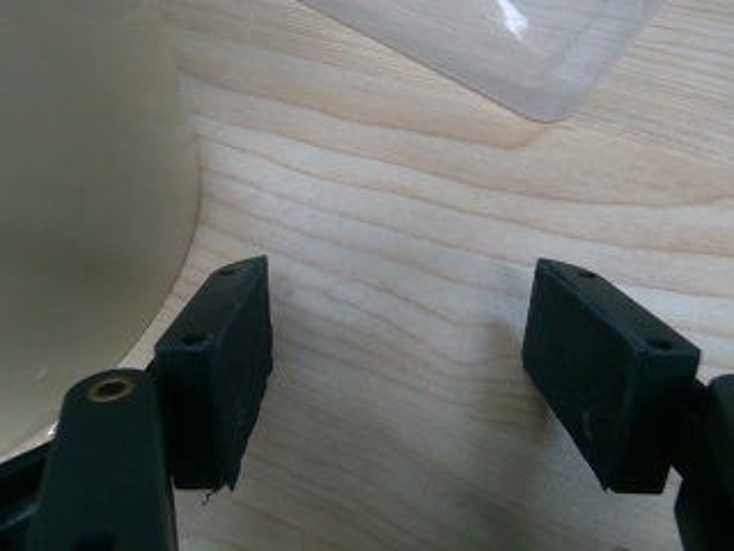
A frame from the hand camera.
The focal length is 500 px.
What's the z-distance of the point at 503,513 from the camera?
3.7 inches.
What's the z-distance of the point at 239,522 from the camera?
3.6 inches.
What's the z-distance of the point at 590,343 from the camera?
2.9 inches.
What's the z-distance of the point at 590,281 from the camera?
3.3 inches.
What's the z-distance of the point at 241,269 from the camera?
3.5 inches.
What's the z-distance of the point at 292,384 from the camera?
4.1 inches.
